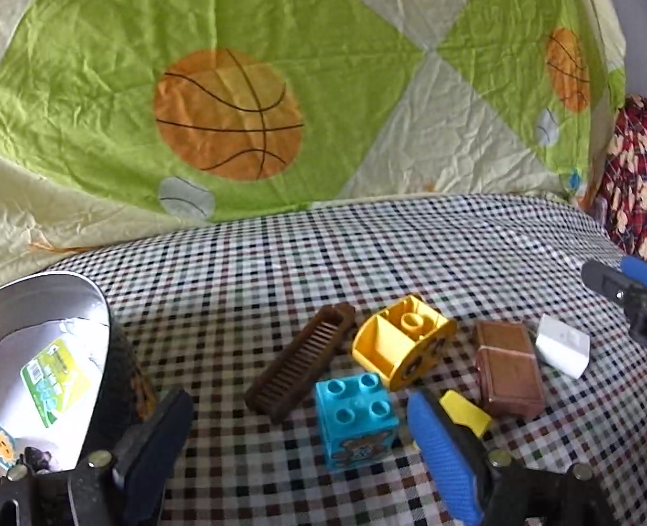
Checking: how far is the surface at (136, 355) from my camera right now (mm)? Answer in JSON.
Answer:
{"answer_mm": 199}
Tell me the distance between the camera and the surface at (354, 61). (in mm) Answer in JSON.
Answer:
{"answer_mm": 305}
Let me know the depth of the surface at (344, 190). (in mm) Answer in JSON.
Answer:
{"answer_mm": 407}
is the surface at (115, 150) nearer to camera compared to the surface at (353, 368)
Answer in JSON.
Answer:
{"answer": false}
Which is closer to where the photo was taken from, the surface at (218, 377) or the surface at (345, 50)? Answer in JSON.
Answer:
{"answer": "surface at (218, 377)"}
